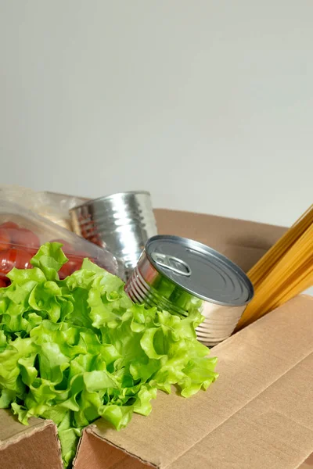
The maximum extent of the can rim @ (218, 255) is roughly 4in.
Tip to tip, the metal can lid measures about 4in.
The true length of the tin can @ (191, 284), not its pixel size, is 4in.
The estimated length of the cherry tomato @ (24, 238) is 1in.
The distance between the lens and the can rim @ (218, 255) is 33in.
